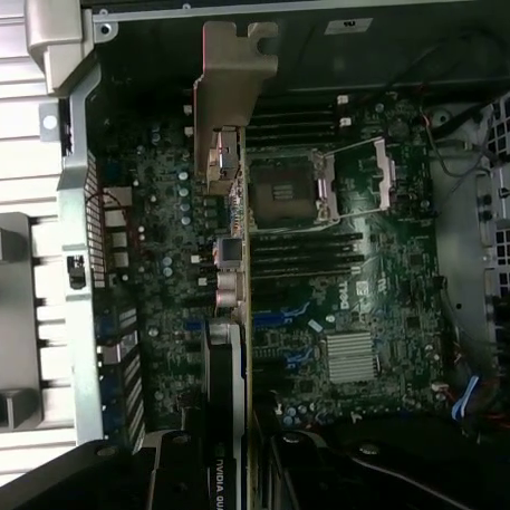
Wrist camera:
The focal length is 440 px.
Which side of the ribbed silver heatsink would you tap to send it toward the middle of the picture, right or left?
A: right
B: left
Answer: A: right
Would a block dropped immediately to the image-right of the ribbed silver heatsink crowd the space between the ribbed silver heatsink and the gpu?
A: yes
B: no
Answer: B: no
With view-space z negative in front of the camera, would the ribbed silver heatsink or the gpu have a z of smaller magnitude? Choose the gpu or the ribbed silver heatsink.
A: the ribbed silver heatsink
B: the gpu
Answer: B: the gpu
